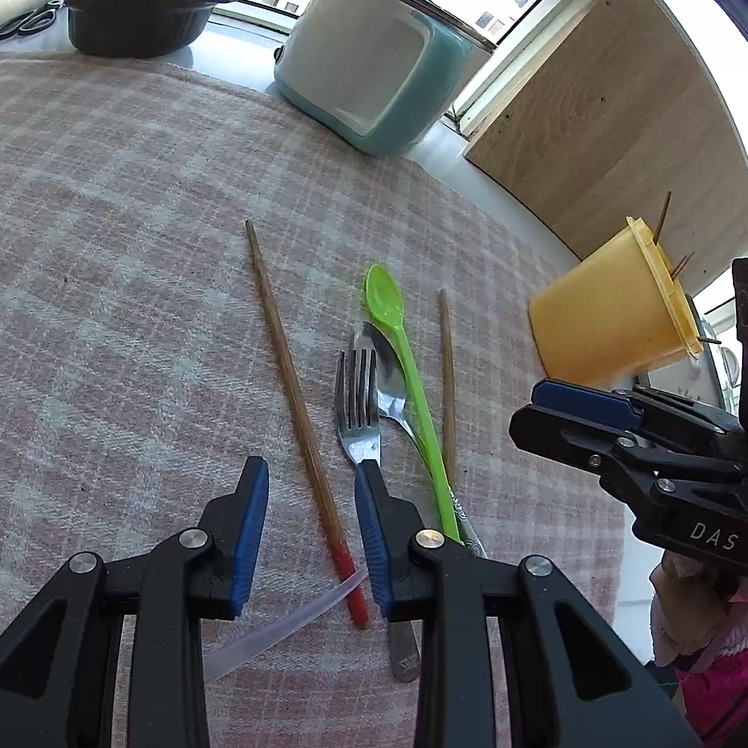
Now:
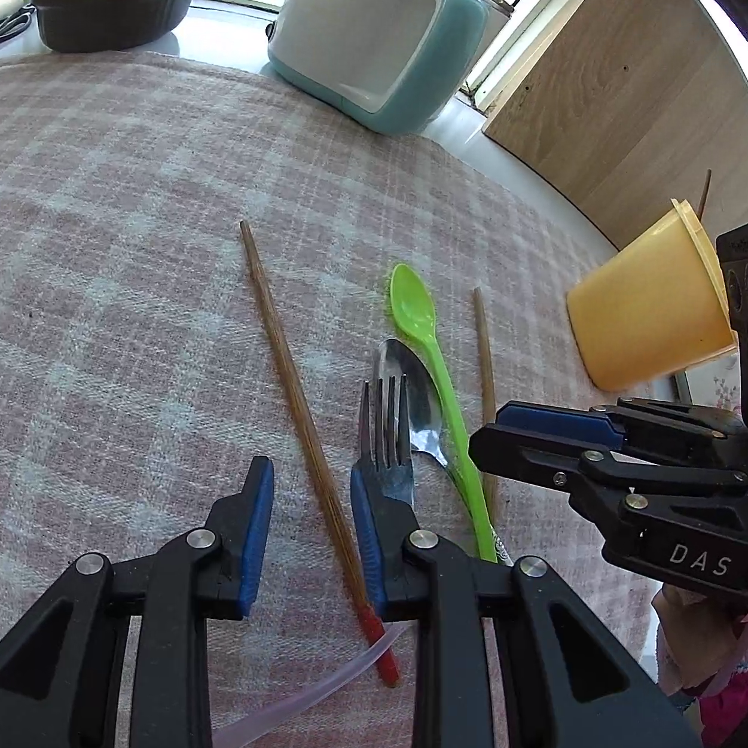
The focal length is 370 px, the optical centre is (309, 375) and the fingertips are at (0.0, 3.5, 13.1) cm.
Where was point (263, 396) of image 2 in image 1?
[258, 359]
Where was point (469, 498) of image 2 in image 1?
[430, 463]
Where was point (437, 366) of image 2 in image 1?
[403, 350]
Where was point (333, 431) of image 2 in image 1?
[314, 392]
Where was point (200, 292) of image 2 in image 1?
[210, 274]
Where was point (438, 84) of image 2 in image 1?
[422, 112]
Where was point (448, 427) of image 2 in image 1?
[412, 400]
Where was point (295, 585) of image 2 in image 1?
[277, 519]
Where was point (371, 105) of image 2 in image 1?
[361, 128]
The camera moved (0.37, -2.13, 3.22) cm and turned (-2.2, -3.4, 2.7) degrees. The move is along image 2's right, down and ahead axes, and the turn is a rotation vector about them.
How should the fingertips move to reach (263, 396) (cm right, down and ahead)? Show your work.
In image 1: (258, 359)
Lens distortion: small
With the camera's turn undone = (258, 359) rotated by (2.2, 3.4, -2.7) degrees = (279, 347)
Disparity in y = 347 - 396 = -49 px
Pixels from centre = 347 - 375 = -28 px
Depth = (focal length * move down - pixels from centre * move ahead) / disparity = (370 * (-2.13) - (-28) * 3.22) / (-49) = (-788.1 - (-90.16)) / (-49) = -697.94 / (-49) = 14.2 cm
Right of the camera = (x - centre x) * depth / focal length = (263 - 309) * 14.2 / 370 = -1.8 cm
Down from the camera = (y - centre y) * depth / focal length = (396 - 375) * 14.2 / 370 = 0.8 cm
Offset = (right, down, depth) - fingertips = (-1.8, 0.8, 14.2) - (0.0, 3.5, 13.1) = (-1.8, -2.7, 1.1) cm
Would closing now pinch that exact spot? no
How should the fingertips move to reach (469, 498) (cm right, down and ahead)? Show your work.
In image 1: (430, 463)
Lens distortion: too large to triangulate
Estimated depth ~ 14.7 cm
Right of the camera ~ 7.1 cm
Down from the camera ~ 5.5 cm
Offset = (right, down, depth) - fingertips = (7.1, 5.5, 14.7) - (0.0, 3.5, 13.1) = (7.1, 2.0, 1.6) cm
Would closing now pinch that exact spot? no
